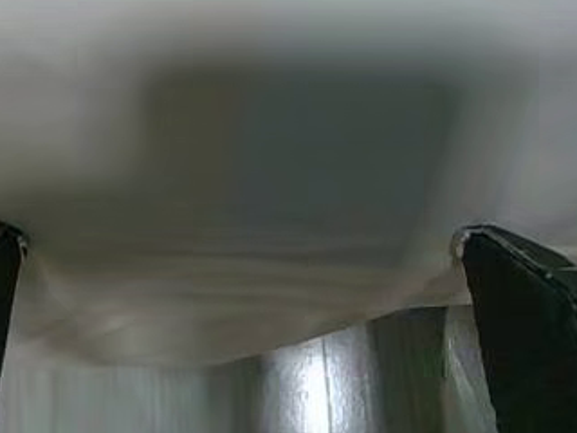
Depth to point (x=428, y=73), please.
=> About 8.6 cm
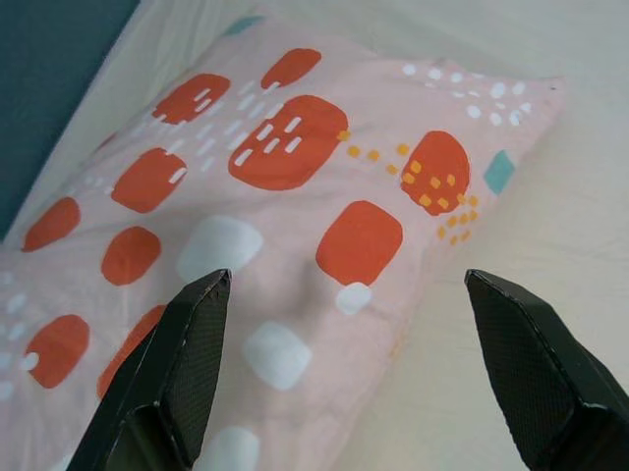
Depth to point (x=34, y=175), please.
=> About 52.6 cm
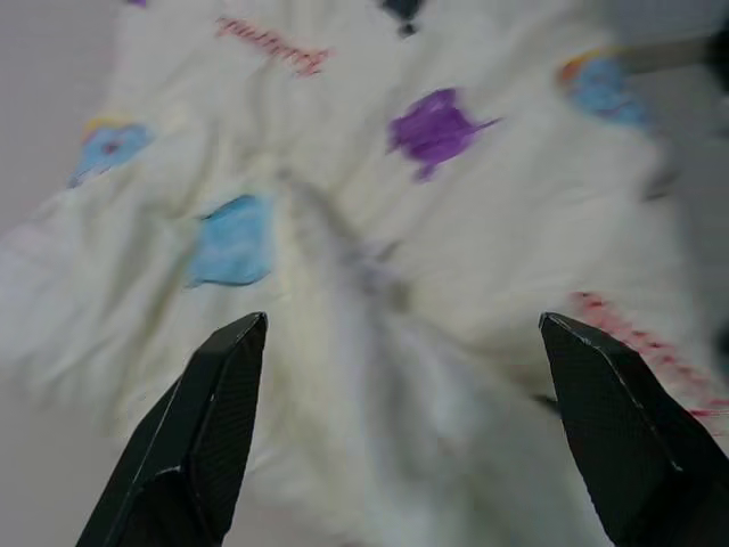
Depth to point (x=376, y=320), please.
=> About 27.7 cm
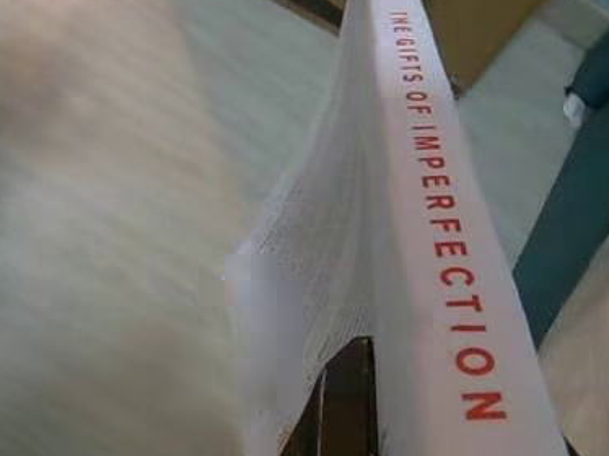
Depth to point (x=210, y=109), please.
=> About 72.4 cm
